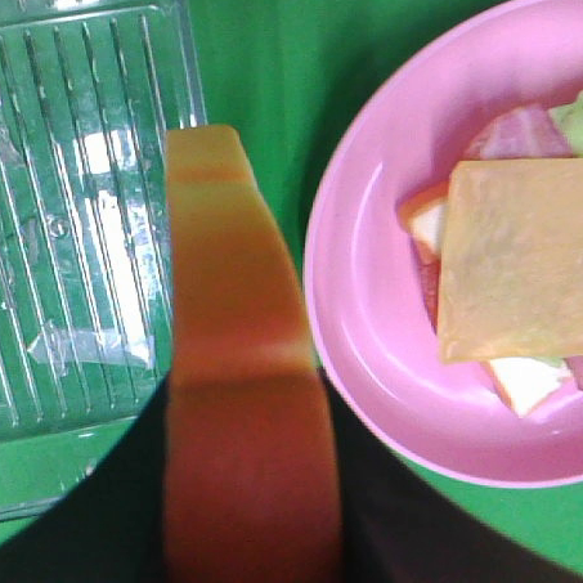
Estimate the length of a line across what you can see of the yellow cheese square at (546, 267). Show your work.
Actual size ≈ 8.0 cm
Edge pixels: (546, 160), (546, 355)
Apparent size = 355 − 160 = 195 px
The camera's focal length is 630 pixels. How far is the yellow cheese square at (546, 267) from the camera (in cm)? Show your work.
Depth = focal length × actual size ÷ apparent size = 630 × 8.0 ÷ 195 = 25.8 cm
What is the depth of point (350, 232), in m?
0.273
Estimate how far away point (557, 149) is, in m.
0.245
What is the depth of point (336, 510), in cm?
7.3
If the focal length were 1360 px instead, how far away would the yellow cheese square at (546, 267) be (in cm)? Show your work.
Depth = focal length × actual size ÷ apparent size = 1360 × 8.0 ÷ 195 = 55.8 cm
